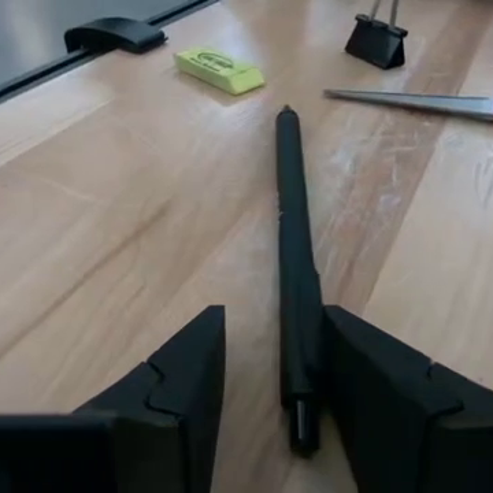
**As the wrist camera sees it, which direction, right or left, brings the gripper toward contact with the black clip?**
right

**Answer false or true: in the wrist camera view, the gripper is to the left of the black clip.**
true

